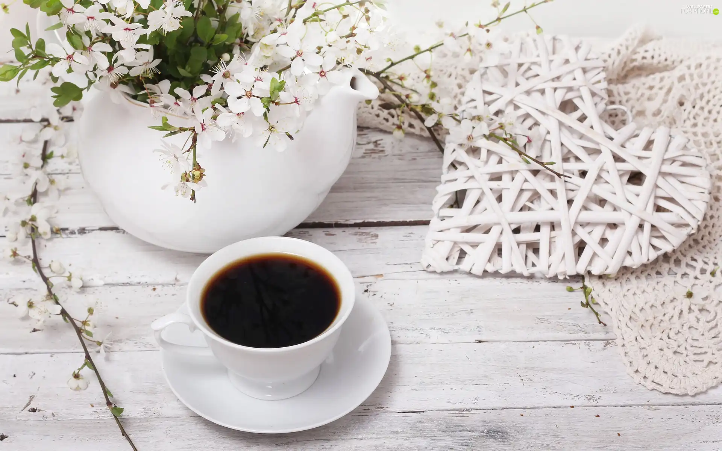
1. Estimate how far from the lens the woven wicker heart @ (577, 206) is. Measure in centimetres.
Maybe 66.7 cm.
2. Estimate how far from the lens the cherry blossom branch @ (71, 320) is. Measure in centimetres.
Maybe 61.5 cm.
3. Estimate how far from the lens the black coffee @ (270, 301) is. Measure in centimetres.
Maybe 57.4 cm.
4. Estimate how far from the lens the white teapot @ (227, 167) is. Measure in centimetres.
Maybe 60.0 cm.
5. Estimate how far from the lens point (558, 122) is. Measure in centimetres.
Maybe 69.7 cm.
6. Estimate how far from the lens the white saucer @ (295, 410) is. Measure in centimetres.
Maybe 56.7 cm.
